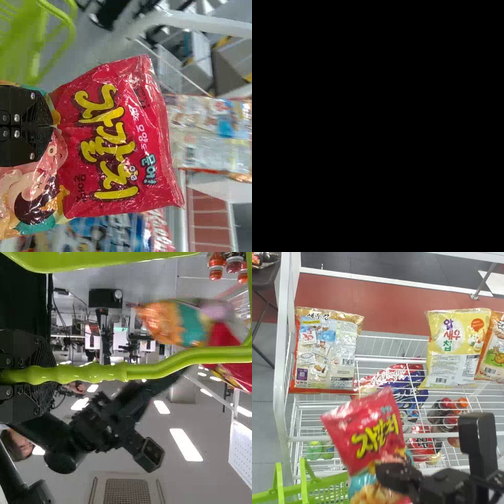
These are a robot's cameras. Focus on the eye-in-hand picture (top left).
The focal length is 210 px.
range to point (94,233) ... 37.8cm
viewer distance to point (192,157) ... 35.3cm
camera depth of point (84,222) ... 38.4cm
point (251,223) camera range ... 244.3cm
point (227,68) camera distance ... 146.2cm
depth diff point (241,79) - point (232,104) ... 117.7cm
